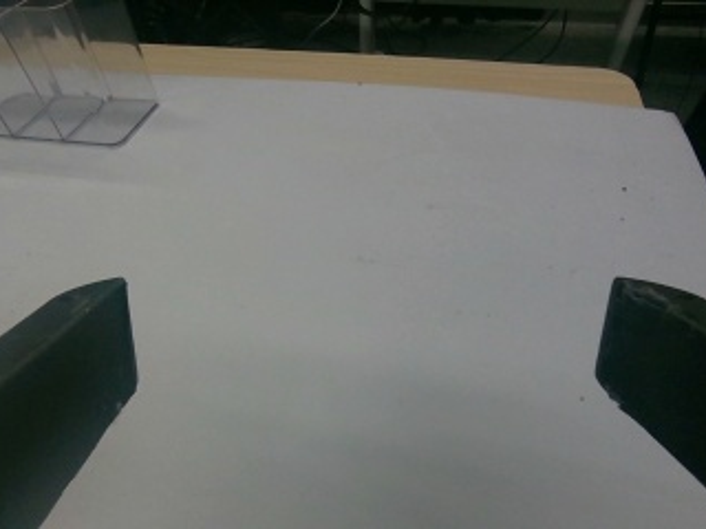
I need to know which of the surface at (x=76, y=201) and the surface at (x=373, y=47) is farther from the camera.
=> The surface at (x=373, y=47)
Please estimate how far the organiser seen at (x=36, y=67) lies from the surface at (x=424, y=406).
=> Around 0.286m
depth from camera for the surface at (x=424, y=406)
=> Around 0.181m
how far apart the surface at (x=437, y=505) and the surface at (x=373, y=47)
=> Around 1.581m
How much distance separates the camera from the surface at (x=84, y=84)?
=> Around 0.272m
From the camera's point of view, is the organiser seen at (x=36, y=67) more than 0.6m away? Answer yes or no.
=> No
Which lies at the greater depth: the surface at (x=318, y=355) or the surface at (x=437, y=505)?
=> The surface at (x=318, y=355)
